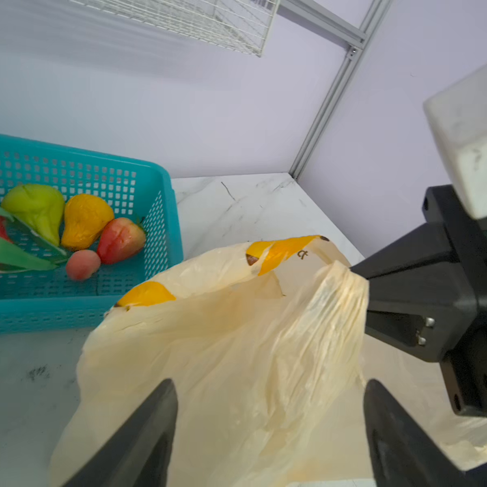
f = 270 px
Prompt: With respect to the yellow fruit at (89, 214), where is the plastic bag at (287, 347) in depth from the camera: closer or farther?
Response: closer

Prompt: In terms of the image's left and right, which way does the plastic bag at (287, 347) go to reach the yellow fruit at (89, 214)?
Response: left

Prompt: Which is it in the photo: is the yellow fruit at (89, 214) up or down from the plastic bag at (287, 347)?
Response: up

